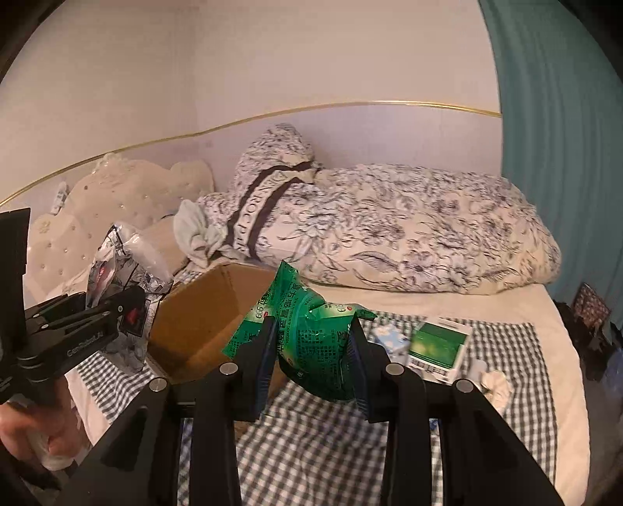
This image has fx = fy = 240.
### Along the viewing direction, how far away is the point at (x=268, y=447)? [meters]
0.282 m

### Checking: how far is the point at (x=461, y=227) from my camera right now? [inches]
23.1 in

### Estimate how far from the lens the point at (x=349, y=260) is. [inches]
24.1 in

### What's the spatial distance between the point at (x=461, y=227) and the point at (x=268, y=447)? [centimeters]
69.6 cm

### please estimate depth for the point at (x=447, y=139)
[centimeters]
96.1 cm

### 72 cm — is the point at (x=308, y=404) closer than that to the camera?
Yep

